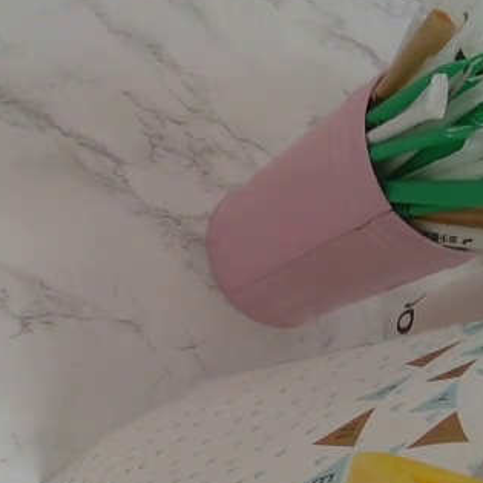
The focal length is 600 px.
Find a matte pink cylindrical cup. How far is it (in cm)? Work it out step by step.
Location: (307, 239)
Edge pixels: (280, 155), (359, 299)
Span in pixels = sqrt((359 - 280)**2 + (299 - 155)**2) = 164 px
Real span ~ 9.3 cm
Distance from the camera = focal length * real span / span in pixels = 600 * 9.3 / 164 = 34.0 cm
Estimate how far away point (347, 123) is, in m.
0.28
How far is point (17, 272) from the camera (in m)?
0.35
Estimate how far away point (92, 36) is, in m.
0.41
